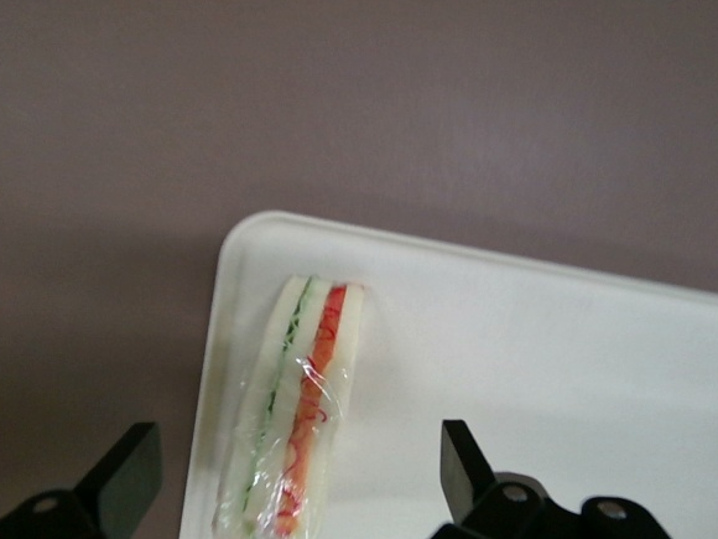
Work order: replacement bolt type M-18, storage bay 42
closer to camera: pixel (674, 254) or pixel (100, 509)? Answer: Pixel (100, 509).
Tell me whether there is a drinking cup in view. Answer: No, there is no drinking cup in view.
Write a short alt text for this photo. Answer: A plastic-wrapped sandwich with red and green fillings lies in a white tray, with black gripper jaws at the bottom edge.
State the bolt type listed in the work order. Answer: The bolt type listed is M-18.
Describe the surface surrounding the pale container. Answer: It is a plain, smooth, brownish-grey surface.
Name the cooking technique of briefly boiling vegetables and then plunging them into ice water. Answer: Blanching
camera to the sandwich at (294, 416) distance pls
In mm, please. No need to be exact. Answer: 248 millimetres.
